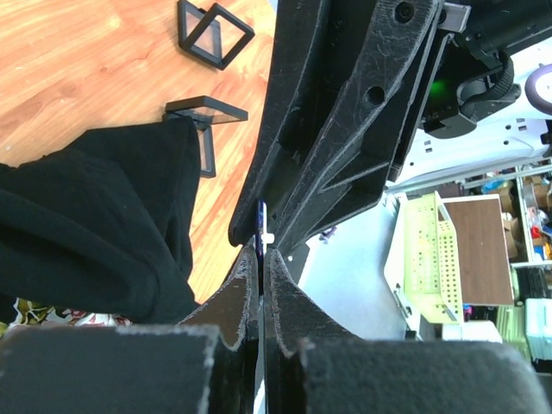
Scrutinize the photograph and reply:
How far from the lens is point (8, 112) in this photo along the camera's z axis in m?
0.30

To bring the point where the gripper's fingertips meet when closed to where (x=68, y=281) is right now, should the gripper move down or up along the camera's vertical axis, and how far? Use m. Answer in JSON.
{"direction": "down", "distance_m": 0.026}

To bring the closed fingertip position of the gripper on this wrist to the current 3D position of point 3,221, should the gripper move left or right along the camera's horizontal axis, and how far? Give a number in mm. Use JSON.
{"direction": "left", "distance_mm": 155}

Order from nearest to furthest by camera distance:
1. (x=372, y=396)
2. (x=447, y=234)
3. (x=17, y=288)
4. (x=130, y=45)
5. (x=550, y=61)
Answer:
(x=372, y=396), (x=17, y=288), (x=550, y=61), (x=130, y=45), (x=447, y=234)

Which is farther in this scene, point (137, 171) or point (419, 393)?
point (137, 171)

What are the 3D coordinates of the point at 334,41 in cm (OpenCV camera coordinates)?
(2.7, -7.6, 17.3)

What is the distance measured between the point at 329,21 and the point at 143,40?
0.33m

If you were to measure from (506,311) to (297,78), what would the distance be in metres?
4.20

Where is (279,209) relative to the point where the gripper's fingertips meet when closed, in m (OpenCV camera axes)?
(0.007, -0.018, 0.013)

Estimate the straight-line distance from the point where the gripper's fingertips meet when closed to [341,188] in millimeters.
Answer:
60

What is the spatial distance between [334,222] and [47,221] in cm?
17.3

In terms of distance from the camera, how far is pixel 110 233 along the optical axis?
26.0cm

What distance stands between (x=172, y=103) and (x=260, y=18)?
31.8 cm

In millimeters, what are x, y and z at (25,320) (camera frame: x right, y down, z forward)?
(-170, 77, 244)

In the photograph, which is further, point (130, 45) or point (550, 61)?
point (130, 45)

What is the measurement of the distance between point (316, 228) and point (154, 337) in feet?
0.49

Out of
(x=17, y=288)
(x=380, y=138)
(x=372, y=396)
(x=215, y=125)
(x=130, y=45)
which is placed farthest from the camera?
(x=215, y=125)

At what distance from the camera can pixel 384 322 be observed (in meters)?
0.78

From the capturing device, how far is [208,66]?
51.0 cm

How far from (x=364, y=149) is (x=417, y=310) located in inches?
32.90

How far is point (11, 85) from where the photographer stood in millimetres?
306

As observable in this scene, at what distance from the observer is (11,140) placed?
29.8 cm

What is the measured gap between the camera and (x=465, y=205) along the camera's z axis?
12.066 feet

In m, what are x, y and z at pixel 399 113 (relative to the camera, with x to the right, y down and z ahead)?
(0.055, -0.041, 0.167)

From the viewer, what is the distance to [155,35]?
0.45m

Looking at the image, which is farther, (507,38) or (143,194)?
(143,194)

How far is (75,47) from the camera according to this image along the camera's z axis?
360 mm
